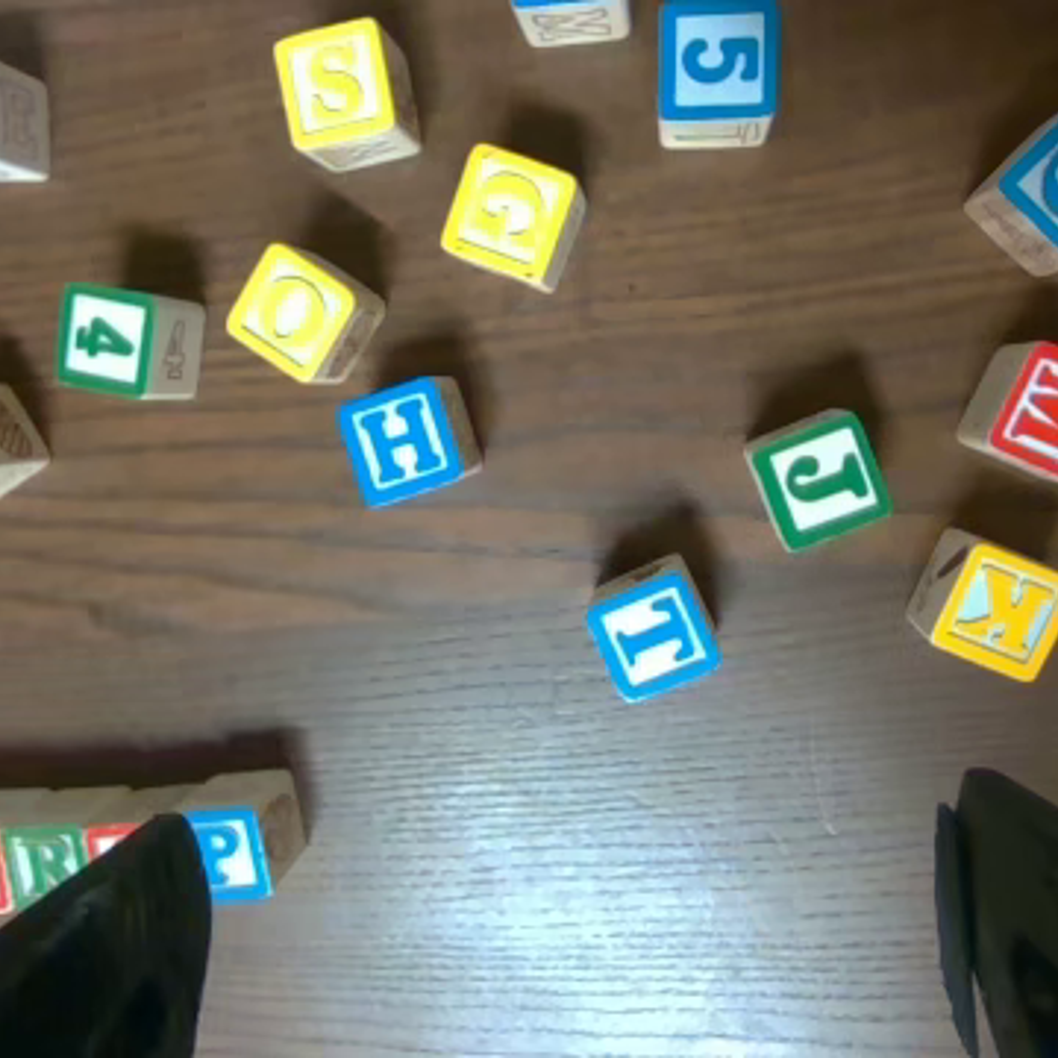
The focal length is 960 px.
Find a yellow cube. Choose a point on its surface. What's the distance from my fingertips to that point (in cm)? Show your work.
Where the fingertips would meet: at (547, 874), depth ≈ 9.5 cm
Yellow cube: at (515, 218), depth ≈ 25.7 cm
Ahead = object depth - fingertip depth = 25.7 - 9.5 = 16.2 cm
Right of the fingertips ≈ -0.9 cm
Down from the fingertips ≈ -11.7 cm
Total distance = √(ahead² + right² + down²) = √(16.2² + (-0.9)² + (-11.7)²) = 20.0 cm
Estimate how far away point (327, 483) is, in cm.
30.7
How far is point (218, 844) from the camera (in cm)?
29.6
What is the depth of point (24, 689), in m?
0.332
